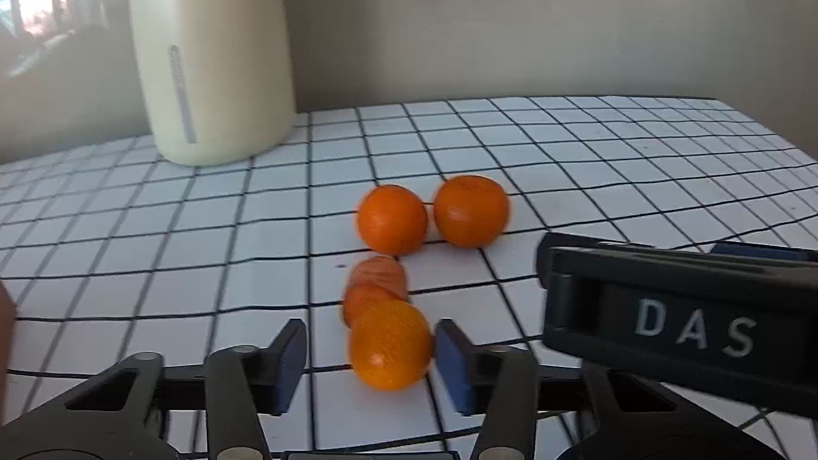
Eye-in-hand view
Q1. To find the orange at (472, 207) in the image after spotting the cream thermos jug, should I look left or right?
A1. right

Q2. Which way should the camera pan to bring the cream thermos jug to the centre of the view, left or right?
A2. left

